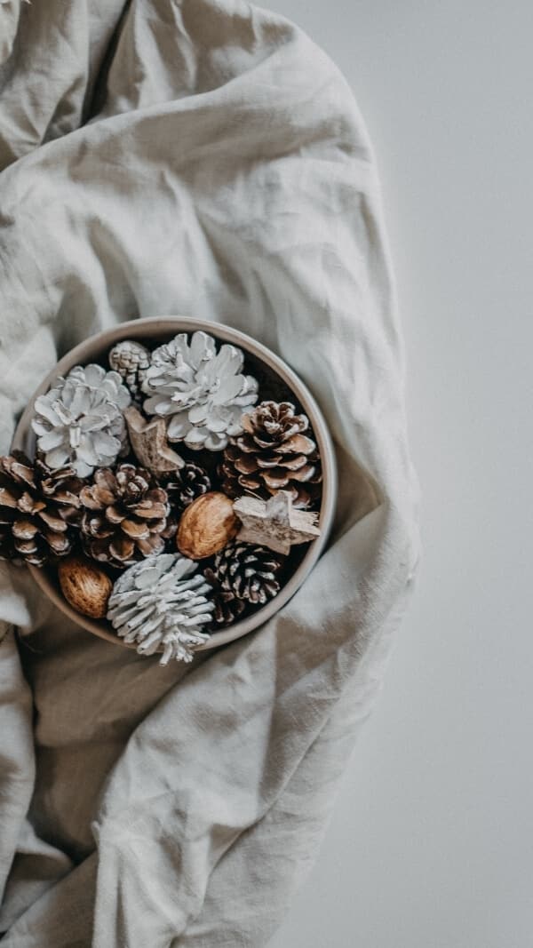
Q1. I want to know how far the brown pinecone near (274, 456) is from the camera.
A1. I'd estimate 30.5 inches.

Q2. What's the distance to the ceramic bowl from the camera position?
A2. Close to 31.7 inches.

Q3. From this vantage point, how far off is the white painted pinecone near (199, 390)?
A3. It's roughly 30.4 inches from the lens.

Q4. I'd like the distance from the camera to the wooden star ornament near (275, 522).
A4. About 29.9 inches from the camera.

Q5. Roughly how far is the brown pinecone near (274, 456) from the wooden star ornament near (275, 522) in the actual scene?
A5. Roughly 1.5 inches.

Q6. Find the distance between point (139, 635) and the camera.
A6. That's 30.4 inches.

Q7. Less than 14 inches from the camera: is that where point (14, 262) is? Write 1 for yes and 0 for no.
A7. 0

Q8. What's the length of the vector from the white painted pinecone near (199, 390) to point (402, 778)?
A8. About 11.2 inches apart.

